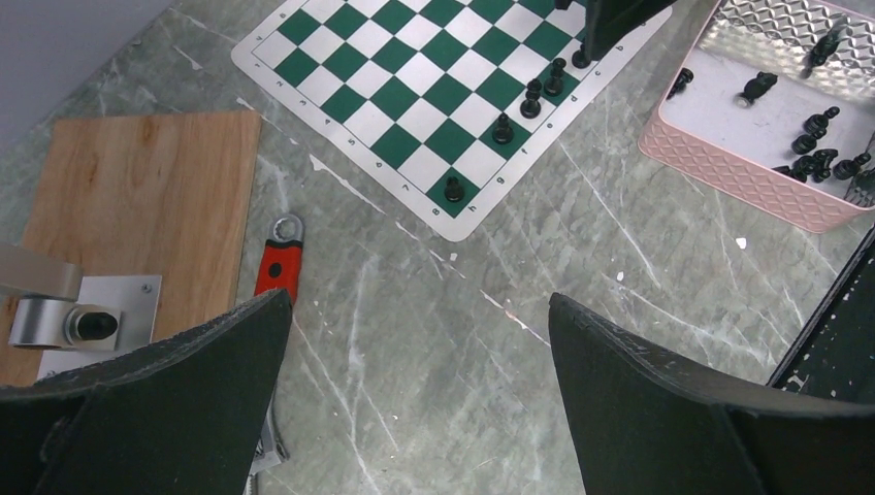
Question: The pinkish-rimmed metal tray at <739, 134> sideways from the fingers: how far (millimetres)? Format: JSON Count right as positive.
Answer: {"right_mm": 277}

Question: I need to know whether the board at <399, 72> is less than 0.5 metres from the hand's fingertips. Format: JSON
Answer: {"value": true}

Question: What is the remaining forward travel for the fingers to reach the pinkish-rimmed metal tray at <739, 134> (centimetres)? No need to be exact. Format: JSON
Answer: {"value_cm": 25}

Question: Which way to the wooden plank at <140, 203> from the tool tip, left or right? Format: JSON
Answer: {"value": "left"}

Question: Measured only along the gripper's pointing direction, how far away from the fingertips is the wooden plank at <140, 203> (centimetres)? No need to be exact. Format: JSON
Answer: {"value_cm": 22}

